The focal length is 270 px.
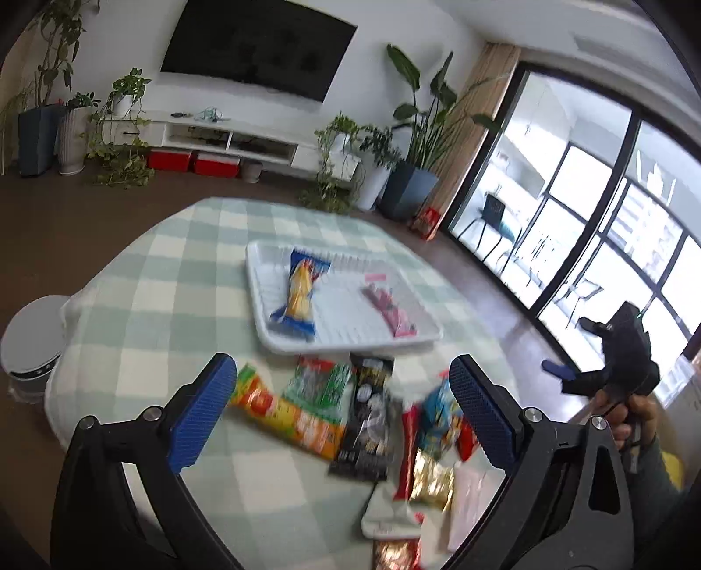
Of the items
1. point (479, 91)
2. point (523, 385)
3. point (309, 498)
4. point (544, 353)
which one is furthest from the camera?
point (479, 91)

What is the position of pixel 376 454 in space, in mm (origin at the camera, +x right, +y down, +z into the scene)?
(31, 156, 207)

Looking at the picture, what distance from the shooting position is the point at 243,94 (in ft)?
5.213

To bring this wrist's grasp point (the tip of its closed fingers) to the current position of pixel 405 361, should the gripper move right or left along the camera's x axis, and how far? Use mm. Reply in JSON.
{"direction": "right", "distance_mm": 86}

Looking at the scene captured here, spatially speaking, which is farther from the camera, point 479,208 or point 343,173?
point 479,208

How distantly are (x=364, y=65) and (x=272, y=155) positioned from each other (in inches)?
42.57

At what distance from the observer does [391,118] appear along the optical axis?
2074mm

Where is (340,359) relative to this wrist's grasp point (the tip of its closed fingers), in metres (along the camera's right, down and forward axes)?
(-0.001, 0.057, 0.177)

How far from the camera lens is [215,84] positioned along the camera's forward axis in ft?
4.763

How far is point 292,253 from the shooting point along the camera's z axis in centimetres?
39.6

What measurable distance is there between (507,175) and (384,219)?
1736 millimetres

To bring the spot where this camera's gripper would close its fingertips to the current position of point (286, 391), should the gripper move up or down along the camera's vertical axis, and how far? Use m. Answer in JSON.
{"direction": "down", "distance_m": 0.071}

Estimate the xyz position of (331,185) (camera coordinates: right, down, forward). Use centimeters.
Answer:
(-7.5, -71.3, 194.0)

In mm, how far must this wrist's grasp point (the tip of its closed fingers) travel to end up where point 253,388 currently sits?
117

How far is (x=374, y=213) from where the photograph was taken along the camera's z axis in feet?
7.579

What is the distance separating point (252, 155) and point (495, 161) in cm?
246.6

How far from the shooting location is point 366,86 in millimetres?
1820

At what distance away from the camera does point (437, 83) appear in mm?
1813

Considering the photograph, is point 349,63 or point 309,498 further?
point 349,63

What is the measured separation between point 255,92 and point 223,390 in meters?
2.192

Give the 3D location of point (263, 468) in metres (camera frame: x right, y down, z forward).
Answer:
(-0.065, 0.154, 0.179)

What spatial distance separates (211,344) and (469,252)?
2.627m

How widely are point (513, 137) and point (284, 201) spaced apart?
2550 millimetres

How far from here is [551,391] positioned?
125.3 cm

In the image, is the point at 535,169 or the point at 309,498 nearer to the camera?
the point at 309,498

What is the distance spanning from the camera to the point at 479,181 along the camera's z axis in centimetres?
246.3

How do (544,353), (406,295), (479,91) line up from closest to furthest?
(406,295) → (544,353) → (479,91)
